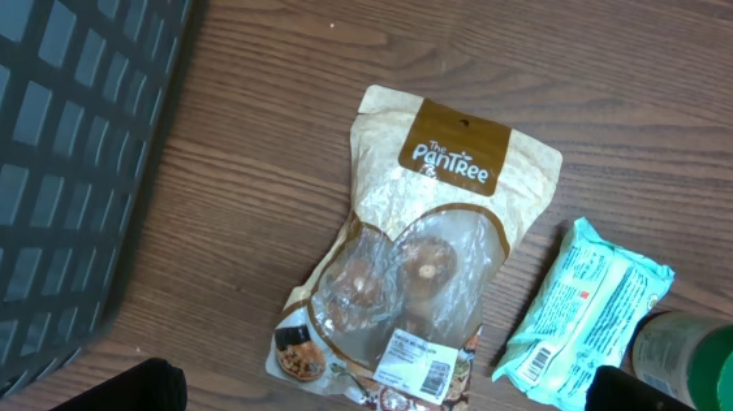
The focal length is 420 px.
<question>Tell me how the hand must move, in its own frame, to be at the grey basket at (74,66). [meters]</question>
<answer>left by 0.141, up by 0.057, forward by 0.136</answer>
<question>from the fingertips, is the teal wrapper at (604,285) under 0.55 m away
Yes or no?</question>
<answer>yes</answer>
<question>Which way, and how far, should the hand shift sideways to be centered on the beige snack pouch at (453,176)? [meters]</question>
<answer>right by 0.048</answer>
<question>What is the forward (approach-axis) distance from the jaw tips to the beige snack pouch? [meters]</question>
<answer>0.203</answer>
